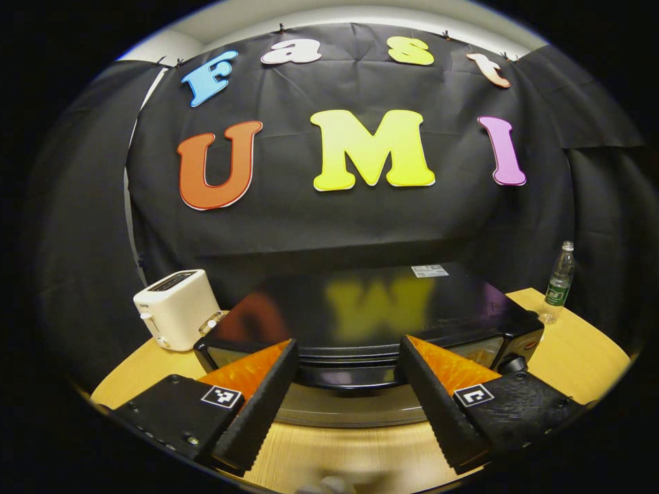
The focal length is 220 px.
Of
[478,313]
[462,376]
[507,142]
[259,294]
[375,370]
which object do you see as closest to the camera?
[462,376]

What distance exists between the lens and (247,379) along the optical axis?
0.085m

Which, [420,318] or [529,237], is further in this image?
[529,237]

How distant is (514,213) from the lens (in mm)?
500

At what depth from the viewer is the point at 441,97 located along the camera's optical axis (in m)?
0.490

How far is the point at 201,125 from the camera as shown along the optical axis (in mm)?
535

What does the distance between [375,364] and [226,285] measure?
56.4 cm

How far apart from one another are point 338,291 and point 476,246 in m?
0.502

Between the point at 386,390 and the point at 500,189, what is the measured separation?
68.3 centimetres

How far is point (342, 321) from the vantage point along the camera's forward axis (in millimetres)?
187

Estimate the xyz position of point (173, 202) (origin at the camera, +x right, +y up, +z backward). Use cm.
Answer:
(-50.1, 15.9, -55.5)

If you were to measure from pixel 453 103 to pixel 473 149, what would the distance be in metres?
0.210

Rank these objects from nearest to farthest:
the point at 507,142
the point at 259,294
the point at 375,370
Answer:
the point at 375,370
the point at 259,294
the point at 507,142

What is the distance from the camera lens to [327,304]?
0.737ft

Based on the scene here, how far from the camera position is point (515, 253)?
1.722 ft

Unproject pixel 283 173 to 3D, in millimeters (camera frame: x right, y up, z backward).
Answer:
(-123, 216, -538)

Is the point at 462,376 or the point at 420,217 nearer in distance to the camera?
the point at 462,376

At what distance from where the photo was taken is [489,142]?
1.579 ft

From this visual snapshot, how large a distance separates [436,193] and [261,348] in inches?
22.12

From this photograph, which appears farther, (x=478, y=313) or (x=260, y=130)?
(x=260, y=130)

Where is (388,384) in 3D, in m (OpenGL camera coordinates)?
(0.036, -0.105, -0.116)

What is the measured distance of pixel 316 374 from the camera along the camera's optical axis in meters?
0.132

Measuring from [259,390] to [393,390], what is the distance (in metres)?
0.099
